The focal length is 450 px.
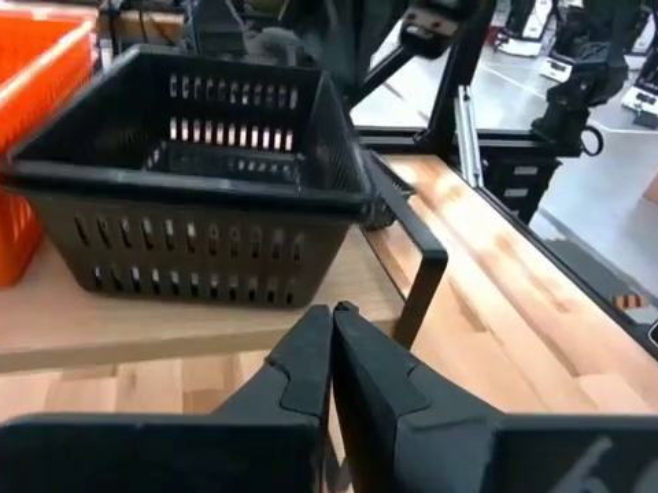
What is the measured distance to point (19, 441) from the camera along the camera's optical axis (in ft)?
0.102

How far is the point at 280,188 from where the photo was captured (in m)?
0.137

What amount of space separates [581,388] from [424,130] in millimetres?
462

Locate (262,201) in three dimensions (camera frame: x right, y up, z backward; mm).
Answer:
(-20, 13, -134)

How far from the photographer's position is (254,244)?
0.483 feet

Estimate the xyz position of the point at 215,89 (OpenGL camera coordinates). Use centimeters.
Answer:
(-6.8, 9.3, -26.0)

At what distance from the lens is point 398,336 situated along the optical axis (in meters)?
0.185

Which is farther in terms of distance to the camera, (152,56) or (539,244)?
(539,244)

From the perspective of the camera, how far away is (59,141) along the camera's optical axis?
149 mm

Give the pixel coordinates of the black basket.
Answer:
(198, 178)

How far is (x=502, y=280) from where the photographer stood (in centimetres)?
47.3

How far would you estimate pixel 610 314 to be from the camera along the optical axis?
1.487 feet

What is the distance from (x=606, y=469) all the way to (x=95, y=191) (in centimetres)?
13.2

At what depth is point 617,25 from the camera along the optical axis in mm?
679

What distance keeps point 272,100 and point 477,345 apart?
0.872ft

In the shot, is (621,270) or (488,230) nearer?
(488,230)

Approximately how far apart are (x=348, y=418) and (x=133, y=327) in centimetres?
10.4

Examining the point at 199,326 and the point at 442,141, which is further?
the point at 442,141
